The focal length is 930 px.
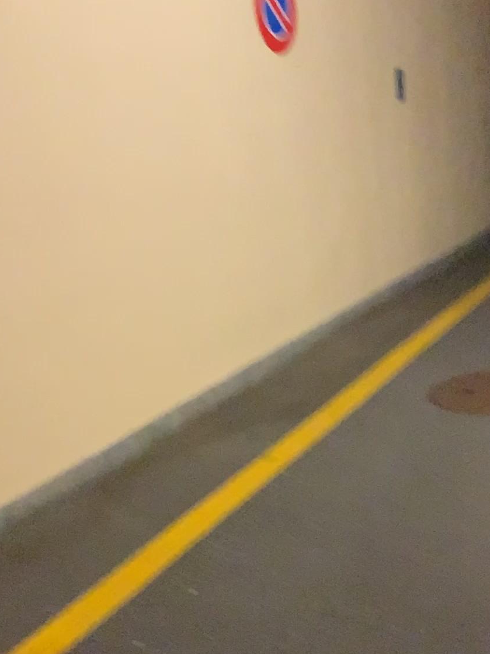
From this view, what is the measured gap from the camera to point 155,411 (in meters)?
4.58

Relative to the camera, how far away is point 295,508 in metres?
3.55

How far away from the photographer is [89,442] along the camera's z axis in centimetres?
416

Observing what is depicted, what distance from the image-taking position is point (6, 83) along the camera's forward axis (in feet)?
12.2

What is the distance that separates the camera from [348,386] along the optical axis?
497 cm

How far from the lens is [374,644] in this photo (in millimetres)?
2550

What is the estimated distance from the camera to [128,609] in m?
2.92

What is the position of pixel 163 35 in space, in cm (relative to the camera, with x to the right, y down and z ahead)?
(-39, -142, 463)

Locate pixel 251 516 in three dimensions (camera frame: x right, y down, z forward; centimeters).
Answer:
(3, 73, 352)

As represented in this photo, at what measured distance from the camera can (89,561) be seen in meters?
3.31

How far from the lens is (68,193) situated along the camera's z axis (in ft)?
13.2

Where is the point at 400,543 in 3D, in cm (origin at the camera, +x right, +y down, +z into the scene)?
(53, 74, 314)
